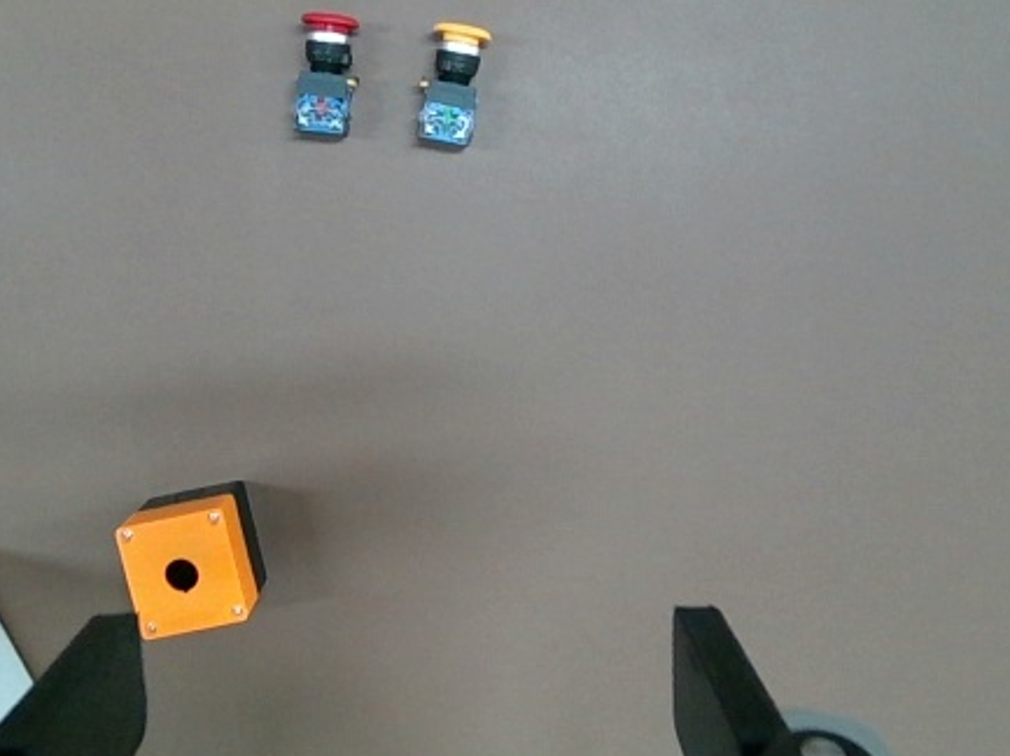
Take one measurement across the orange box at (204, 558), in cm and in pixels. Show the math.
Real span ≈ 8.4 cm
Opposite edges: (127, 576), (256, 546)
Span in pixels = √((256 − 127)² + (576 − 546)²) = 132 px
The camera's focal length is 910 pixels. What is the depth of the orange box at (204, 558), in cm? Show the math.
Distance = focal length × real span / span in pixels = 910 × 8.4 / 132 = 57.9 cm
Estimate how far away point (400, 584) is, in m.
0.652
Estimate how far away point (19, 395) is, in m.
0.633
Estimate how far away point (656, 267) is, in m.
0.631
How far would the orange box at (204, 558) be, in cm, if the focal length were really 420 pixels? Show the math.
Distance = focal length × real span / span in pixels = 420 × 8.4 / 132 = 26.7 cm
